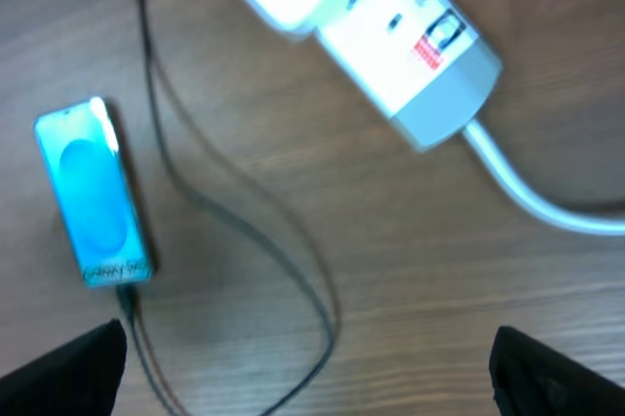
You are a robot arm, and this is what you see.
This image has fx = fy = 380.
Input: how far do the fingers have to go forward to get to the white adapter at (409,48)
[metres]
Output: 0.167 m
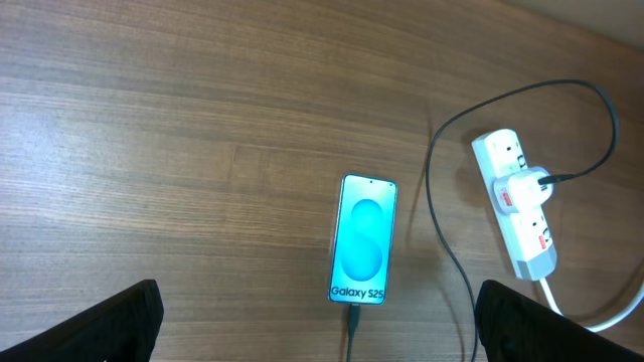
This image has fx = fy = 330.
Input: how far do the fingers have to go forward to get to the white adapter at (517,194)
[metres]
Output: 0.284 m
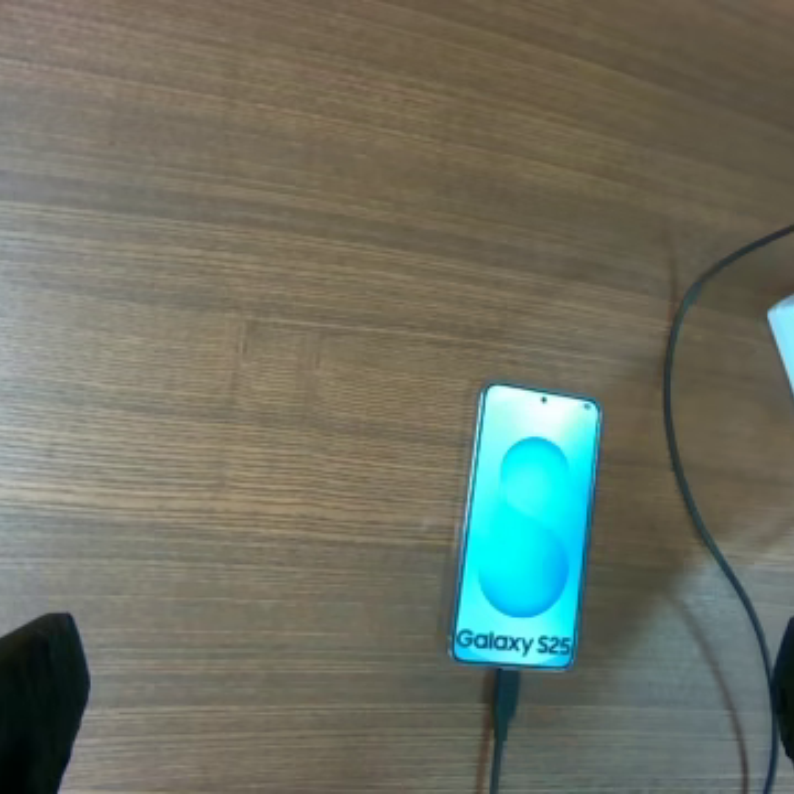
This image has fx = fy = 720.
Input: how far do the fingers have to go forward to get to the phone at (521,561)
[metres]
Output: 0.231 m
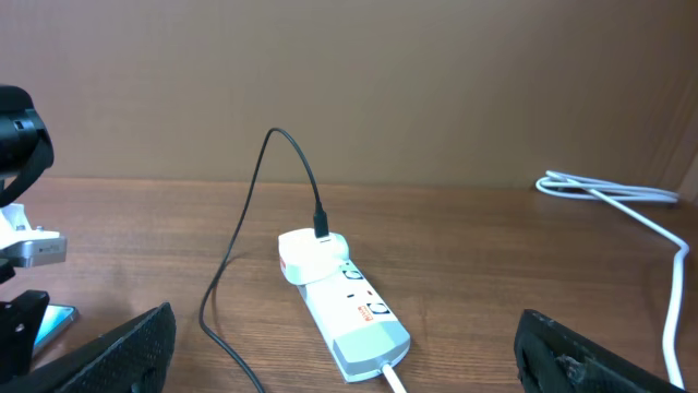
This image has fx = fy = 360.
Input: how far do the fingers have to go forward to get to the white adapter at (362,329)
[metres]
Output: 0.156 m
